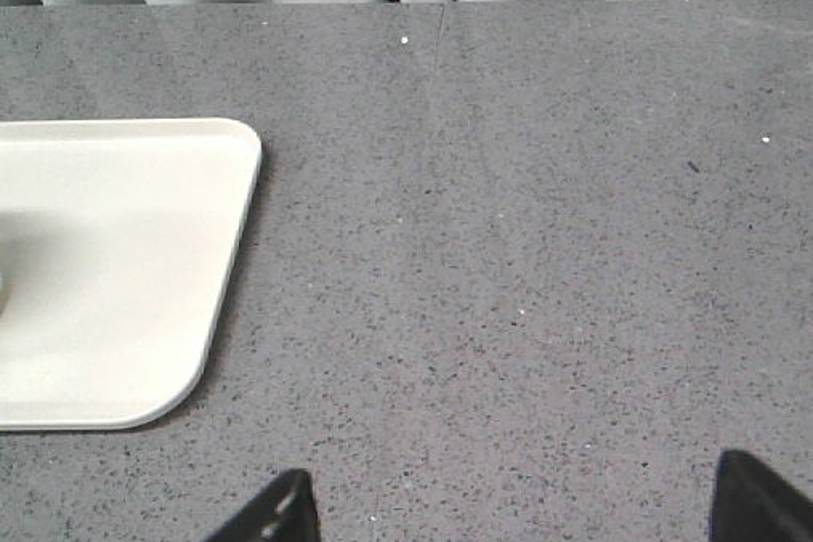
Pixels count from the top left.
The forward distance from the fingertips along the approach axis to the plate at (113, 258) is 32.4 cm.
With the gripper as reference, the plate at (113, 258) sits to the left.
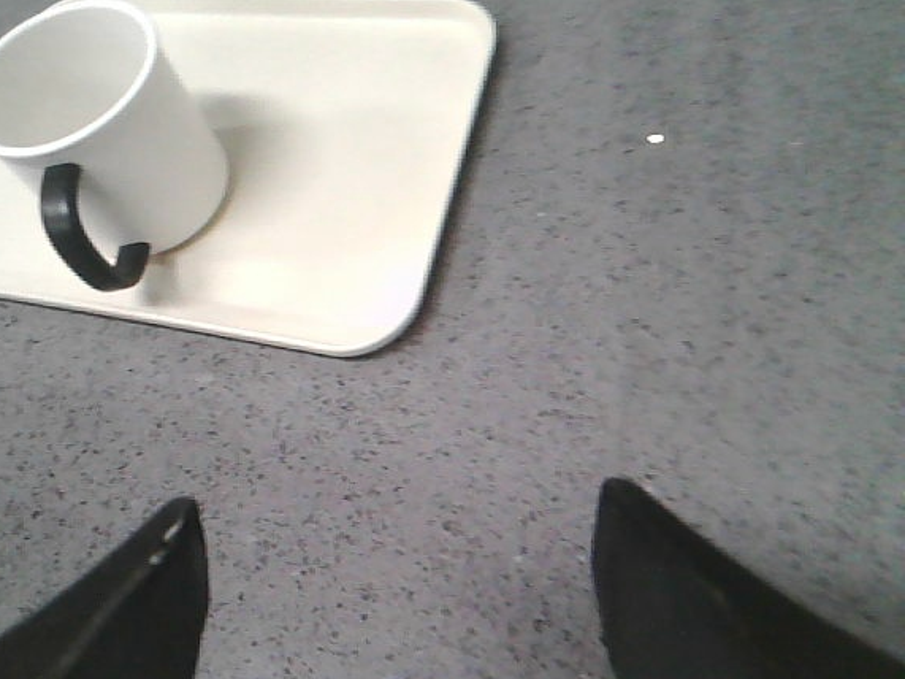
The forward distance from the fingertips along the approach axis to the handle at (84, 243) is 22.0 cm.
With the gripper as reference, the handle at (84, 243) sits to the left.
